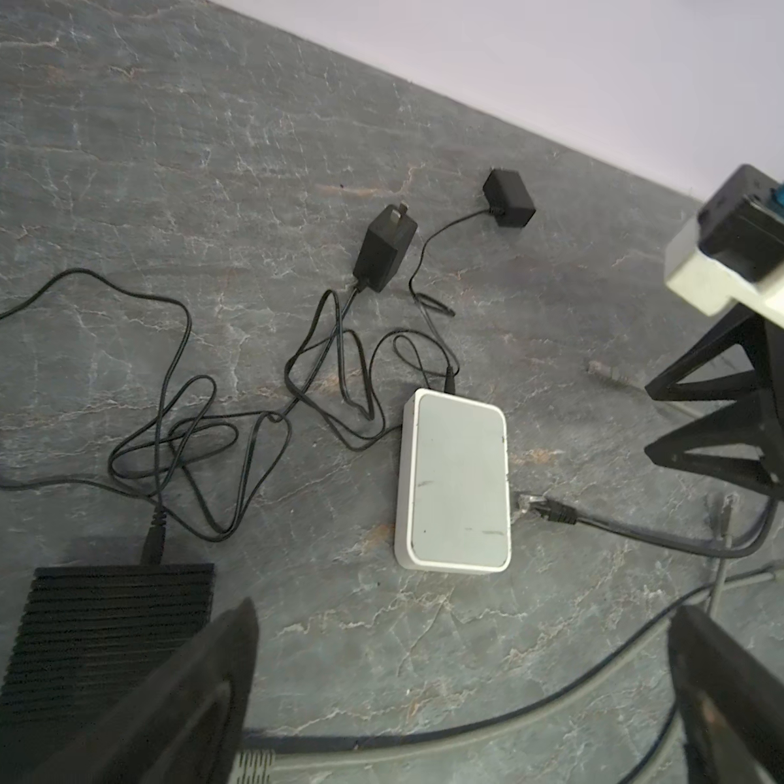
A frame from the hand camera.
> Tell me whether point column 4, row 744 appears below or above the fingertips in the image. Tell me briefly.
Point column 4, row 744 appears below the fingertips in the image.
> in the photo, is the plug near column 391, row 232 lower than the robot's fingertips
No.
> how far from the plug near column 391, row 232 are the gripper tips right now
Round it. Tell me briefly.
Roughly 27 cm.
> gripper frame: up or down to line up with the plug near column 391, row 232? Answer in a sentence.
Move the gripper up.
